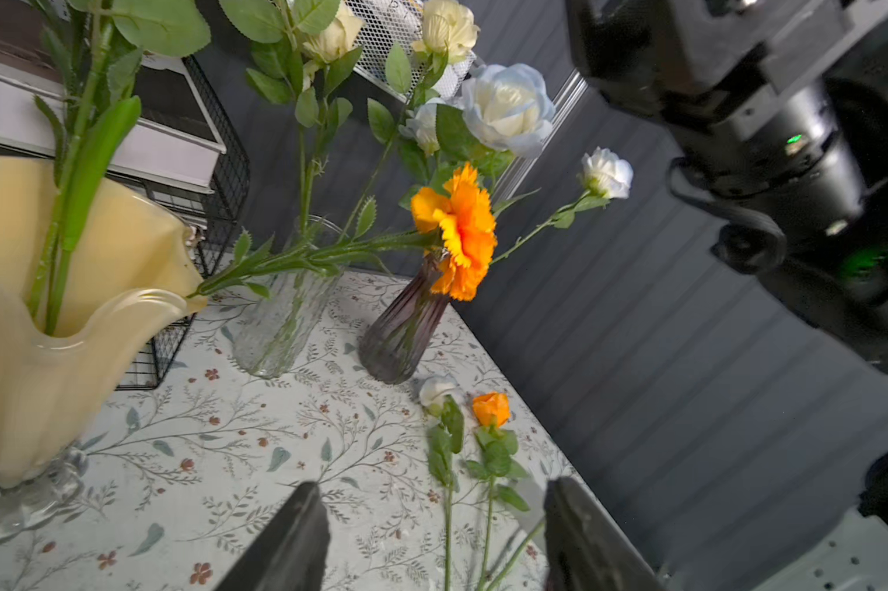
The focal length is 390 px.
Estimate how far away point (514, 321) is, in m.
0.92
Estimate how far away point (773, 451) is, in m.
0.61
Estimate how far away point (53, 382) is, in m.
0.21
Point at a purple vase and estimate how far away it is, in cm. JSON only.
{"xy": [395, 341], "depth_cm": 60.6}
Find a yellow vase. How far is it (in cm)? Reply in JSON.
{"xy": [14, 389], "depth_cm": 20.5}
